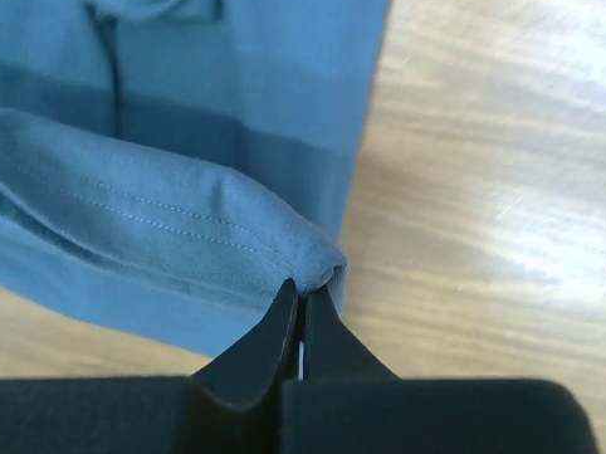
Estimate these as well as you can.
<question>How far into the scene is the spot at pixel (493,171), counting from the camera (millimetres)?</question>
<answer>212 mm</answer>
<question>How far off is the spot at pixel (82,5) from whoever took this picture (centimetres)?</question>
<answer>22.3 cm</answer>
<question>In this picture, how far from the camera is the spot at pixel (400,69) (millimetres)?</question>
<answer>205 mm</answer>
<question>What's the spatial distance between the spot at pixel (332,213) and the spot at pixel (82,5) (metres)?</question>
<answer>0.145 m</answer>
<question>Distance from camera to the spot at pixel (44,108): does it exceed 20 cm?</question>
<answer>Yep</answer>
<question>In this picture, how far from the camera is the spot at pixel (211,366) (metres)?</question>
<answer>0.086 m</answer>
